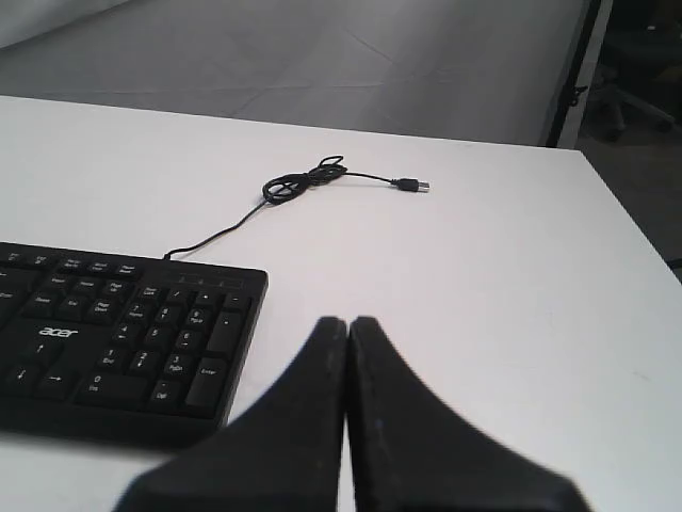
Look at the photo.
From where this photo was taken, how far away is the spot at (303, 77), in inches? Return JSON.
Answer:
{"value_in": 42.4}
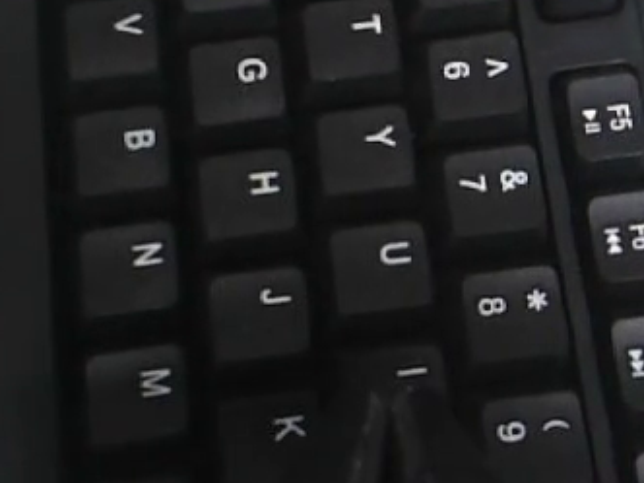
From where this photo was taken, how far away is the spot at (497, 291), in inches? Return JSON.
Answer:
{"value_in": 5.6}
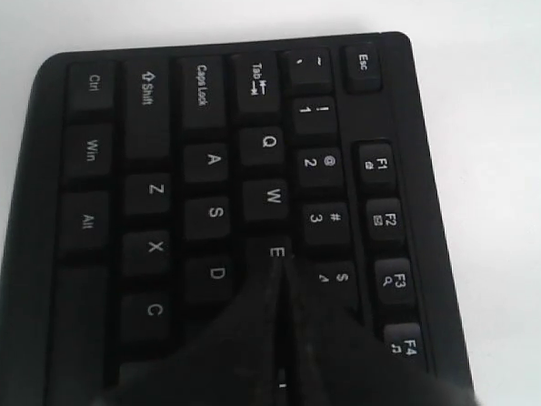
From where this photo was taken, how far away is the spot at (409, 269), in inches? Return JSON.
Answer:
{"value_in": 5.5}
